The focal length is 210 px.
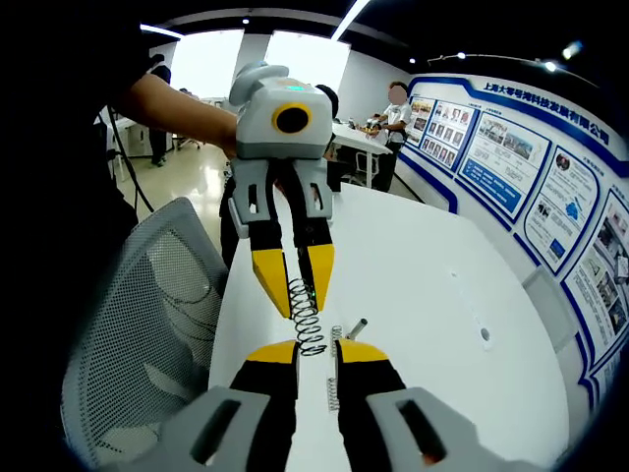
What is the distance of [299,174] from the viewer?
16.6 centimetres

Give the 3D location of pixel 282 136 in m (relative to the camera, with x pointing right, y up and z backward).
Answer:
(-0.027, 0.081, -0.140)

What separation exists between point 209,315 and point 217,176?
8.117 ft

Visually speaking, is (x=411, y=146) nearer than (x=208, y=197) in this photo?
No

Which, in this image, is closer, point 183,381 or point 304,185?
point 304,185

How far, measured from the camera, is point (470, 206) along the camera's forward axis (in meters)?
2.14

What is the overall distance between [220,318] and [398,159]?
4.56m

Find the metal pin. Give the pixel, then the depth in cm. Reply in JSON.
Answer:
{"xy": [359, 325], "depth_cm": 28.4}

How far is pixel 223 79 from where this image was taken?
307.6 centimetres

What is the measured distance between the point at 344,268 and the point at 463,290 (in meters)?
0.38

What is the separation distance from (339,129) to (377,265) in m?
2.53

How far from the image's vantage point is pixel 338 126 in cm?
277.8

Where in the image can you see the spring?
(307, 319)

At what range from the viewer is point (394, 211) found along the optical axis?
74.5 centimetres

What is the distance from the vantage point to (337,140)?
1995mm

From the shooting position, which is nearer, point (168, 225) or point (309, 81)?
point (168, 225)

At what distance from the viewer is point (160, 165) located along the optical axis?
2.27 meters

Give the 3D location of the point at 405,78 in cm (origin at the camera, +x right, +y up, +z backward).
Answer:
(199.5, 378.6, -330.3)

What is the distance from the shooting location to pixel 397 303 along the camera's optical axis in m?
0.40
